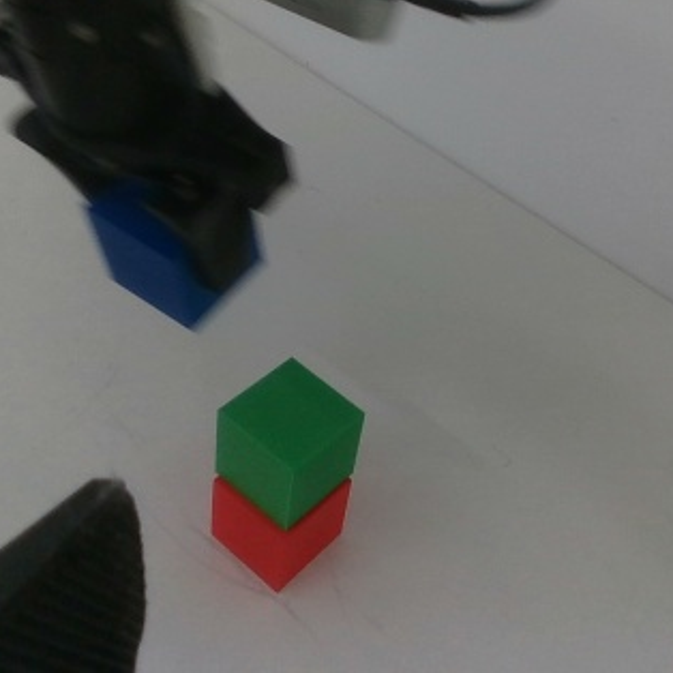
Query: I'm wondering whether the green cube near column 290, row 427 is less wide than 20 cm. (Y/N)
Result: Y.
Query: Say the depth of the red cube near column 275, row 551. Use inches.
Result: 18.9 in.
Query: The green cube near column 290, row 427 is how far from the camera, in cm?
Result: 44.4 cm.
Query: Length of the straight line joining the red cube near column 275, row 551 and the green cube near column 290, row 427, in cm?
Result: 7.6 cm.
